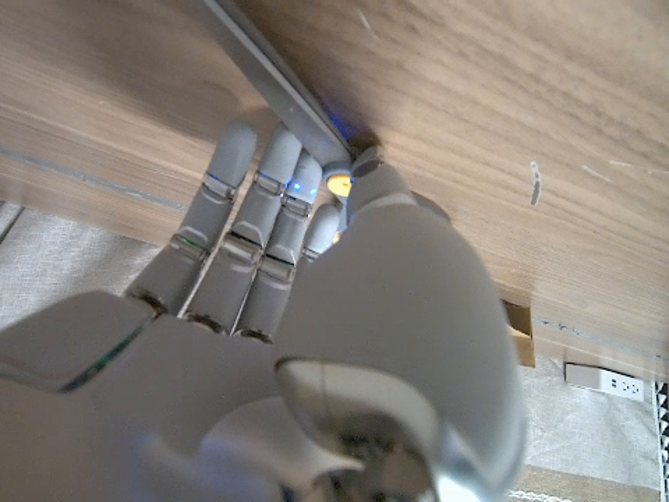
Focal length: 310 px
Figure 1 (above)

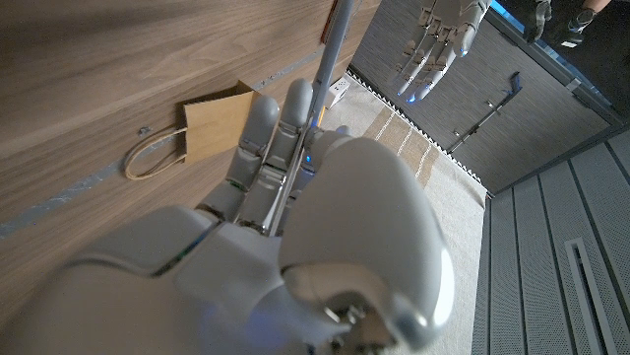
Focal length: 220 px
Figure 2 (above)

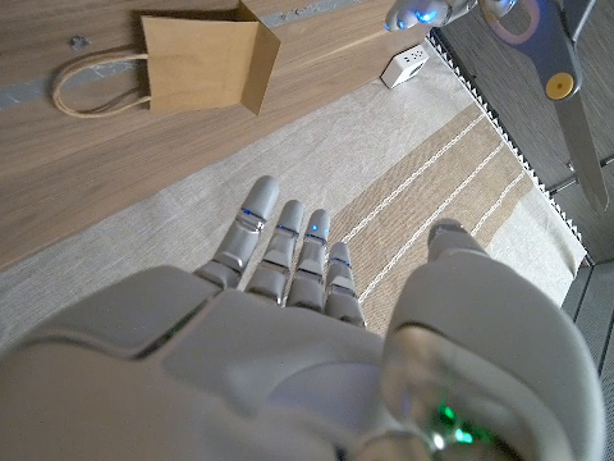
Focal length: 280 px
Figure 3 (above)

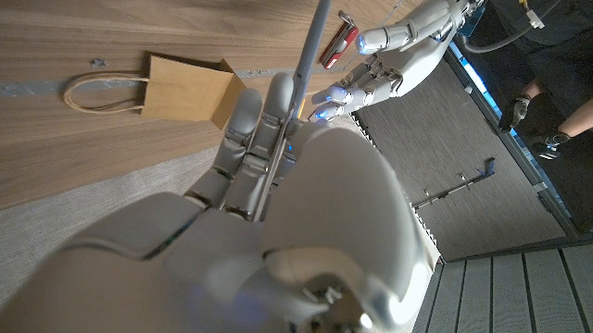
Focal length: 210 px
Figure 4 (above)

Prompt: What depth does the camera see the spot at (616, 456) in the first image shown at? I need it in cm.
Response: 83

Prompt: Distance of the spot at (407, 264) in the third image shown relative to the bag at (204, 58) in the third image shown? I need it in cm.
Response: 52

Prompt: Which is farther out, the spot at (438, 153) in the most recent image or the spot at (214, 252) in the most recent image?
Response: spot at (438, 153) in the most recent image

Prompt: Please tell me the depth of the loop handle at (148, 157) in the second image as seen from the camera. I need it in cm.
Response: 30

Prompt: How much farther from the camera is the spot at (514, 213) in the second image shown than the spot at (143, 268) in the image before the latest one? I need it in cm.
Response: 136

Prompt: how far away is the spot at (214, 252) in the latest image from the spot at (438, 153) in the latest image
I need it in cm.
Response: 230

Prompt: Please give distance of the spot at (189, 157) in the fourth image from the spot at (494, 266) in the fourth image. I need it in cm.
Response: 248

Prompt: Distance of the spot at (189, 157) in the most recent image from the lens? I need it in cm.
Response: 55

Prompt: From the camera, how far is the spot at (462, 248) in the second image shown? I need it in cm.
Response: 81

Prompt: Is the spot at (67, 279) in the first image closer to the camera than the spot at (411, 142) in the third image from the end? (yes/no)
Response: Yes.

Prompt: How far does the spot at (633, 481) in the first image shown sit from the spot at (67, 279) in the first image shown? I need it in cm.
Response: 129

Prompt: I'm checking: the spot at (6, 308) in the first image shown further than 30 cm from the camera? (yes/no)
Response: Yes.

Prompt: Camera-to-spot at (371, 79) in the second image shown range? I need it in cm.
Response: 221

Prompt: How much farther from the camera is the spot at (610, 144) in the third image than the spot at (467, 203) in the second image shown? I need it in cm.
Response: 51

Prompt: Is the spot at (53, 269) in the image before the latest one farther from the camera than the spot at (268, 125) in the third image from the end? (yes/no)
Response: Yes.

